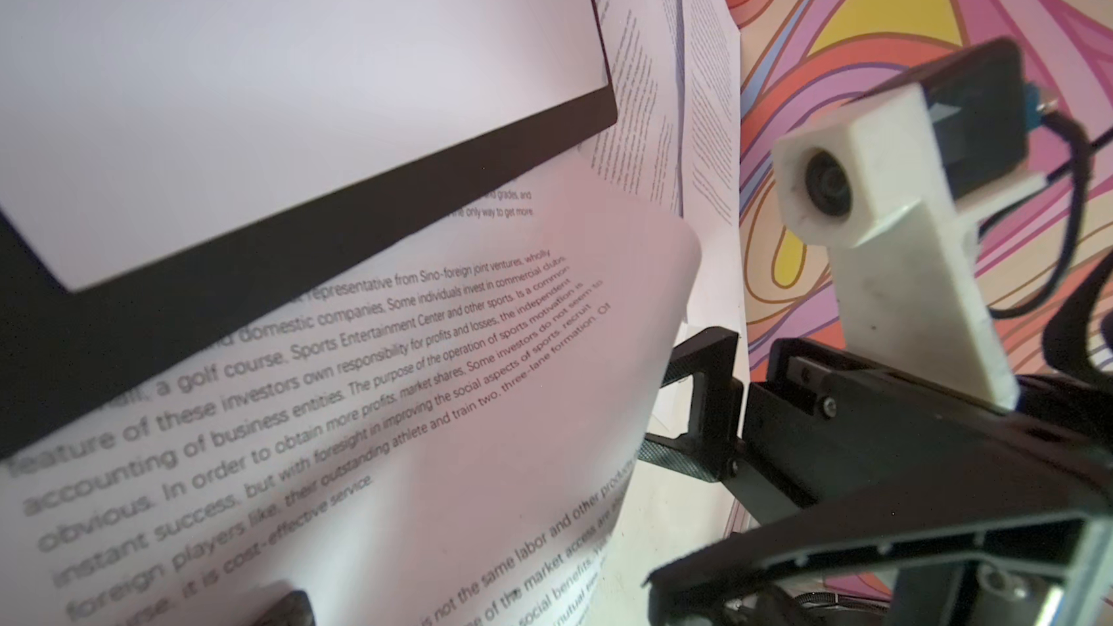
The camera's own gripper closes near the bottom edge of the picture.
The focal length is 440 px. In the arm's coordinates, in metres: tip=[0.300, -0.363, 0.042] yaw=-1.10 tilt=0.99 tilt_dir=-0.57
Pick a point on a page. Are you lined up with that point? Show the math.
Page: at (384, 455)
Spot straight below the gripper: (395, 566)
Offset right in the image ≈ -0.003 m
Offset up in the image ≈ 0.029 m
Image right, in the arm's axes = (cos(yaw), sin(yaw)) = (cos(-1.10), sin(-1.10)) = (0.454, -0.891)
Image up, in the arm's axes = (-sin(yaw), cos(yaw)) = (0.891, 0.454)
Move = offset right * image right + offset up * image up = -0.003 * (0.454, -0.891) + 0.029 * (0.891, 0.454) = (0.024, 0.016) m
New position = tip + move = (0.300, -0.363) + (0.024, 0.016) = (0.324, -0.347) m
Length of the move = sqrt(0.024^2 + 0.016^2) = 0.029 m
Lined up (within 0.02 m)? 0.029 >= 0.02, so no
